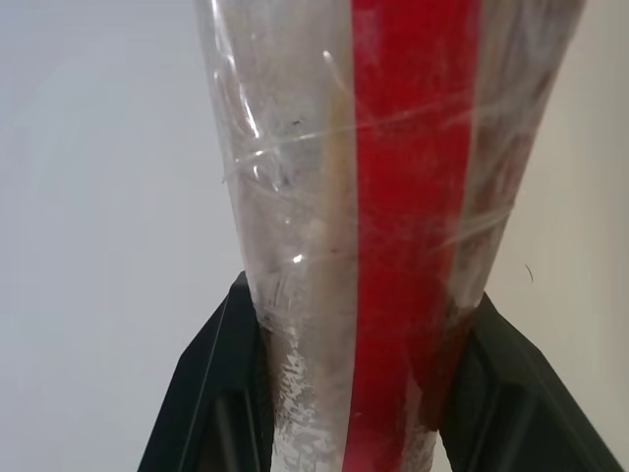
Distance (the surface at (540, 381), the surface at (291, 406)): 4.3 cm.
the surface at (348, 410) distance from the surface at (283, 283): 2.6 cm.
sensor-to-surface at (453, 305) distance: 6.4 cm.
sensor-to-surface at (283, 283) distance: 6.5 cm.
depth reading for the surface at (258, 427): 6.4 cm.
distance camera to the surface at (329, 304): 6.3 cm.
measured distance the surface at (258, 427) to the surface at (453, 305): 3.8 cm.
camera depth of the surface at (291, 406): 7.2 cm.
